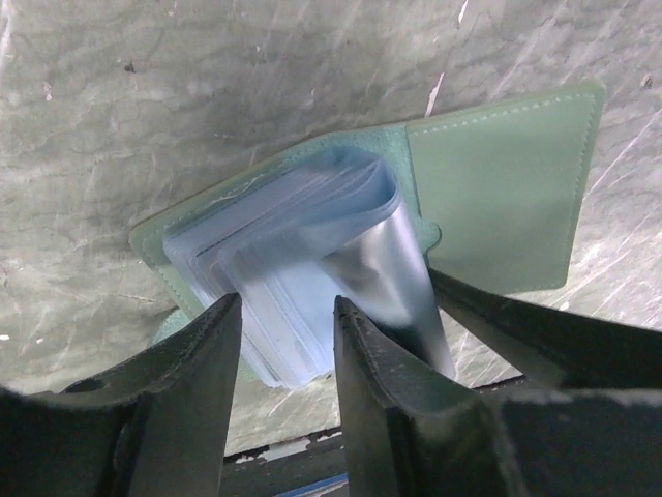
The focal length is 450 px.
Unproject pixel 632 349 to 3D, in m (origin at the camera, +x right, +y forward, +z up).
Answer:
(0.077, 0.117, -0.026)

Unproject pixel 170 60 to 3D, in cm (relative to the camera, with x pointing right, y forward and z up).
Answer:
(-4.4, 12.0, 5.2)

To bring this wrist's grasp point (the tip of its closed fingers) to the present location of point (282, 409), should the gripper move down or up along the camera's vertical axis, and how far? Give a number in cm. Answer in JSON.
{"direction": "down", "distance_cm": 7.2}

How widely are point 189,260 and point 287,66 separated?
0.224 ft

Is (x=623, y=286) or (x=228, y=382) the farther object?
(x=623, y=286)

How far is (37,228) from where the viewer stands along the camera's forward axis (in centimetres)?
13.1

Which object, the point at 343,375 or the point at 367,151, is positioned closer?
the point at 343,375

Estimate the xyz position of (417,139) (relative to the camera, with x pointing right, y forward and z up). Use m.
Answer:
(0.031, 0.162, 0.039)

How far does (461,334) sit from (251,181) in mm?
187

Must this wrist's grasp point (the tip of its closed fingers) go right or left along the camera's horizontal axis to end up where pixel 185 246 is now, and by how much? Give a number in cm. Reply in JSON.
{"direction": "left", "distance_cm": 3.3}

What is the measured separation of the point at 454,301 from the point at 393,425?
0.374 feet

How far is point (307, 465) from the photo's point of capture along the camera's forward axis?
300 millimetres

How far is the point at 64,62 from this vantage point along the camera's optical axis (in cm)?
11.0

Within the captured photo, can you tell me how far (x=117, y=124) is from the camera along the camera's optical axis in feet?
0.406

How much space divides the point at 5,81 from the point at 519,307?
157mm

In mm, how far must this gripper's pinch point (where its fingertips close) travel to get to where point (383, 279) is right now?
33

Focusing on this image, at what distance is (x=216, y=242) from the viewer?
0.143 m

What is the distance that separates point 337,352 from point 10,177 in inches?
4.14

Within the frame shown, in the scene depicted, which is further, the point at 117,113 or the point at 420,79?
the point at 420,79

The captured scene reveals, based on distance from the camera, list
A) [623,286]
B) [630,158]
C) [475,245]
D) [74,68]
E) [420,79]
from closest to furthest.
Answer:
[74,68]
[420,79]
[475,245]
[630,158]
[623,286]

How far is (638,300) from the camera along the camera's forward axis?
0.371 metres

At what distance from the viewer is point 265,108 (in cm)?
14.0

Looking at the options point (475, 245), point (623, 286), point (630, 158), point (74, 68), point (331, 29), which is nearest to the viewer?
point (74, 68)

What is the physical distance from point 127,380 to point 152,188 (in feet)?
0.259

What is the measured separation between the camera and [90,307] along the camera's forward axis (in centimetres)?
15.5

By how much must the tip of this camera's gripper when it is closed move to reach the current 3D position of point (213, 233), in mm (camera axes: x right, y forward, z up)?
(-23, -5, 23)

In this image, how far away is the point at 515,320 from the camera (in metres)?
0.141
